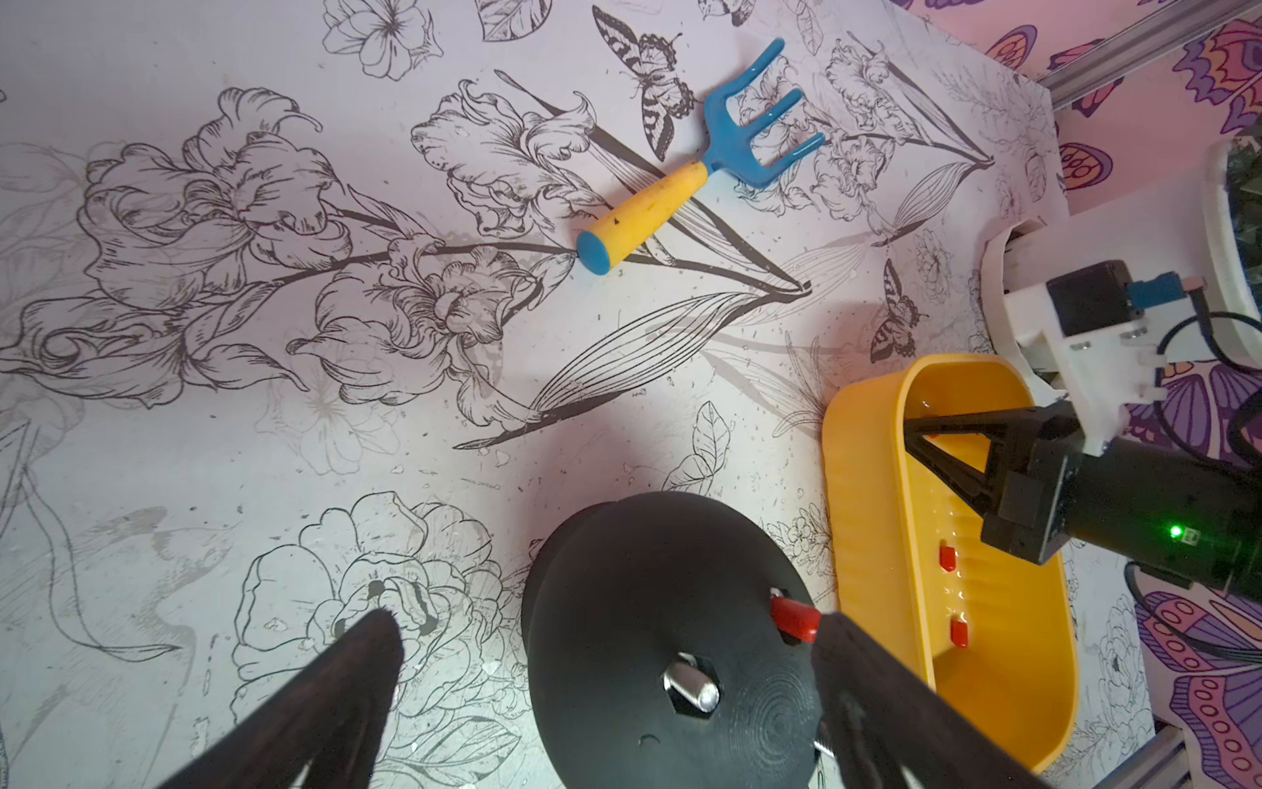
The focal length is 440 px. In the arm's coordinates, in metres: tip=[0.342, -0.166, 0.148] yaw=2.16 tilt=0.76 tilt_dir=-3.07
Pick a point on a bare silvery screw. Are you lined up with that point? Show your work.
Bare silvery screw: at (689, 684)
Going straight down, the gripper lands at: (490, 544)
Gap right in the picture ≈ 0.037 m
Gap up in the picture ≈ -0.024 m
Picture right, in the arm's axes = (cos(yaw), sin(yaw)) = (cos(2.16), sin(2.16)) = (-0.556, 0.831)
Picture up, in the arm's axes = (-sin(yaw), cos(yaw)) = (-0.831, -0.556)
Move = gap right * picture right + gap up * picture up = 0.037 * (-0.556, 0.831) + (-0.024) * (-0.831, -0.556) = (-0.001, 0.044) m
Goal = tip + move = (0.342, -0.166) + (-0.001, 0.044) = (0.341, -0.122) m
Length of the move = sqrt((-0.001)^2 + 0.044^2) = 0.044 m
Lined up (within 0.02 m)? 0.044 >= 0.02, so no
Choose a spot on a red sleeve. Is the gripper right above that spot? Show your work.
Red sleeve: at (795, 618)
Going straight down, the gripper lands at: (490, 544)
Gap right in the picture ≈ 0.073 m
Gap up in the picture ≈ -0.010 m
Picture right, in the arm's axes = (cos(yaw), sin(yaw)) = (cos(2.16), sin(2.16)) = (-0.556, 0.831)
Picture up, in the arm's axes = (-sin(yaw), cos(yaw)) = (-0.831, -0.556)
Move = gap right * picture right + gap up * picture up = 0.073 * (-0.556, 0.831) + (-0.010) * (-0.831, -0.556) = (-0.032, 0.066) m
Goal = tip + move = (0.342, -0.166) + (-0.032, 0.066) = (0.310, -0.100) m
Length of the move = sqrt((-0.032)^2 + 0.066^2) = 0.073 m
Lined up (within 0.02 m)? 0.073 >= 0.02, so no
